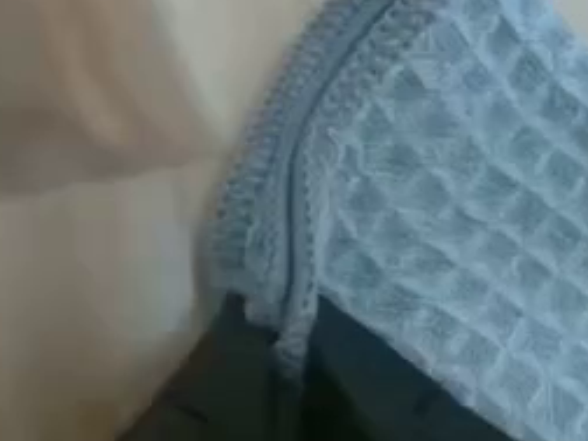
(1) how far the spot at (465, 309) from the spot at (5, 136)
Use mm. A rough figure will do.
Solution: About 71mm.
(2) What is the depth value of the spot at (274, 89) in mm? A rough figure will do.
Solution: Somewhere near 117mm.
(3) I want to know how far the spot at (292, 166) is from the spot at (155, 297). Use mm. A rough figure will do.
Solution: Just about 27mm.
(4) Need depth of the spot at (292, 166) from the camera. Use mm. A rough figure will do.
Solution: Depth: 108mm.
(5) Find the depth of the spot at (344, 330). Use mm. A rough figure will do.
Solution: It's 95mm away.
